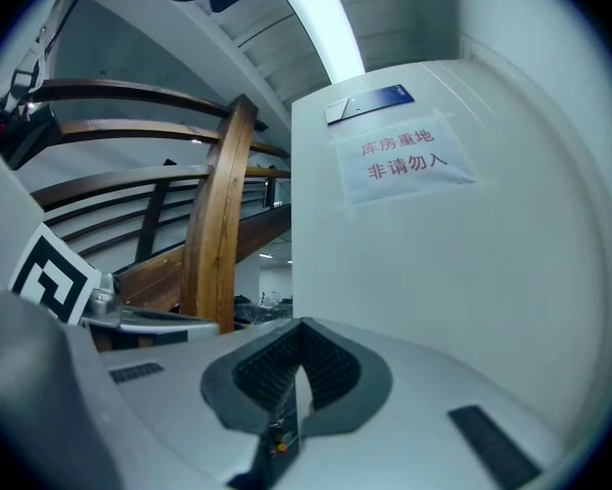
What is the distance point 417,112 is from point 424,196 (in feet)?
0.867

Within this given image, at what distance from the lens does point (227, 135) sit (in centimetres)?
57.7

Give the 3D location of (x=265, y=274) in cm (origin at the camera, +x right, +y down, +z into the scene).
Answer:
(-93.0, 68.7, 352.5)

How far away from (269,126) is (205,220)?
90.4 centimetres

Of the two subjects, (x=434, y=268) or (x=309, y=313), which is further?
(x=309, y=313)

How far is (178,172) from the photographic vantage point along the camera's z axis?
427 mm

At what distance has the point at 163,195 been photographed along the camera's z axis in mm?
1325

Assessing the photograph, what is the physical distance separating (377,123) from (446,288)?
16.99 inches

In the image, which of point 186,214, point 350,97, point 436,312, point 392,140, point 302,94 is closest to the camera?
point 436,312

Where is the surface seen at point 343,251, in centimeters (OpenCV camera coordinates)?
(8.0, 1.5, 32.9)

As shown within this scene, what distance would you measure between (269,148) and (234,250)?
2.673 feet

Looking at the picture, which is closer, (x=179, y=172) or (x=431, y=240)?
(x=431, y=240)

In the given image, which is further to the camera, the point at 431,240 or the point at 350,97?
the point at 350,97

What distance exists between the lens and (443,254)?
23.7cm

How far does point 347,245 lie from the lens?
32.8cm

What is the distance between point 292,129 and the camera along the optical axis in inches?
19.46

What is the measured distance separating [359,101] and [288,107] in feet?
3.005

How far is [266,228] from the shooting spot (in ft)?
3.306

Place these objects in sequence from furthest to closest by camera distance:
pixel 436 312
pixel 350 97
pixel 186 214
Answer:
pixel 186 214 → pixel 350 97 → pixel 436 312

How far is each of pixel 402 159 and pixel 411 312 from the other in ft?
1.055

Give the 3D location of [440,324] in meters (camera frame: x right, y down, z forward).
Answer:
(0.239, 0.142, 0.216)

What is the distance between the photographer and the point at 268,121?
0.914 meters

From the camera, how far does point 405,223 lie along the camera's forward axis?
28.1cm
